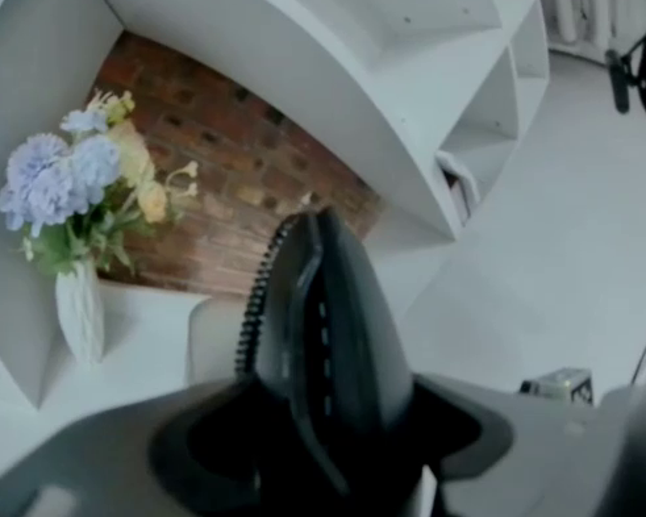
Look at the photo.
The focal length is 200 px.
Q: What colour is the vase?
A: The vase is white.
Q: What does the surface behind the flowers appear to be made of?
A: It appears to be made of brick.
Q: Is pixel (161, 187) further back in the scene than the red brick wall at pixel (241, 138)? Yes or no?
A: no
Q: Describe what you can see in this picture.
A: A dark gripper reaches toward a white shelving unit where a vase of flowers stands in front of a brick surface, with more white compartments and a pale floor to the right.
